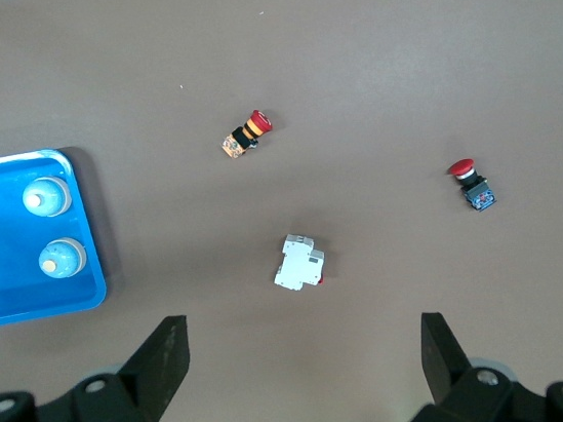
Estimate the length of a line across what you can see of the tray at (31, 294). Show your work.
Physical size ≈ 26.2 cm
Edge pixels: (26, 153), (54, 314)
Size in the image = √((54 − 26)² + (314 − 153)²) = 163 px
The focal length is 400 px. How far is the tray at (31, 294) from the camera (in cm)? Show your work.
Depth = focal length × physical size ÷ size in the image = 400 × 26.2 ÷ 163 = 64.3 cm
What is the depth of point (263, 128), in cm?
59.3
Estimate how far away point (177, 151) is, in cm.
62.9
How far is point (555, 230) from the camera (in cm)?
64.0
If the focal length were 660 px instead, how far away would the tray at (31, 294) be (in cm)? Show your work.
Depth = focal length × physical size ÷ size in the image = 660 × 26.2 ÷ 163 = 106.1 cm
